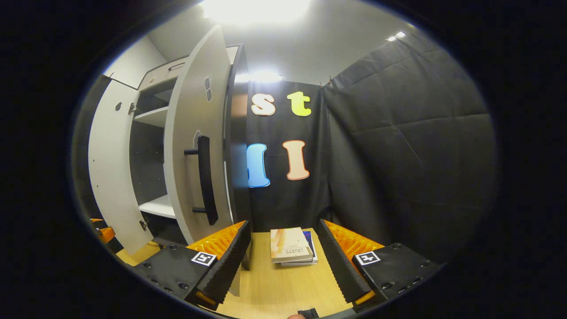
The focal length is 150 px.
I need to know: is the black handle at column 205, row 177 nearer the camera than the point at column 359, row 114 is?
yes

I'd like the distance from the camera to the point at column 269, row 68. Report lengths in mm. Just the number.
1100

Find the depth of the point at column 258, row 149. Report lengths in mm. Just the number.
858

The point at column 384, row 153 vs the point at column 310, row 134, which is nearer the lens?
point at column 384, row 153

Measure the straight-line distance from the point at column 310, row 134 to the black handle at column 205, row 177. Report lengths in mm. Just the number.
982

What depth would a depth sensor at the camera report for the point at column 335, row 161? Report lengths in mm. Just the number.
951

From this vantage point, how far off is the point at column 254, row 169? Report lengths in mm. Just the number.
838

